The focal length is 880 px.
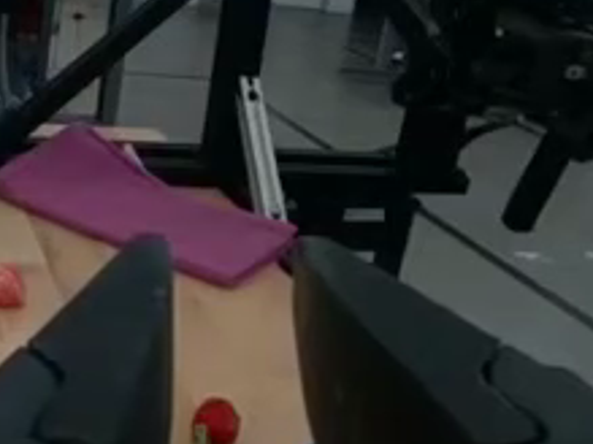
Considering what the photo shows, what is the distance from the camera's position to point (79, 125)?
2.524 feet

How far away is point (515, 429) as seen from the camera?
0.216ft

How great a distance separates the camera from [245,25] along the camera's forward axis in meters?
0.78

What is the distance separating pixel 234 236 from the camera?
0.69 m

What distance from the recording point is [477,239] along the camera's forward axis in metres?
3.56

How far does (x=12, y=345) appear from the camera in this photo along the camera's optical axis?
499 millimetres

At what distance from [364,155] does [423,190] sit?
7.1 centimetres

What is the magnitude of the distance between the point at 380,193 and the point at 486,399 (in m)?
0.85

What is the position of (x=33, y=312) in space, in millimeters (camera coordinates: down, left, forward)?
(57, 165, 540)

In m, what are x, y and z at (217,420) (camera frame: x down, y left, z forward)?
(0.099, 0.041, 0.450)

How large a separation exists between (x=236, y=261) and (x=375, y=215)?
0.940ft

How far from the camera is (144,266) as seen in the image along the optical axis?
0.10 metres

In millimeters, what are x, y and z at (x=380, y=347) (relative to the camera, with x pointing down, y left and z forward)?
(11, -7, 80)

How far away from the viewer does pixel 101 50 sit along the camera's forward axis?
739 mm

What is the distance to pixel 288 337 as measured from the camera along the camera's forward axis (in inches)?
22.66
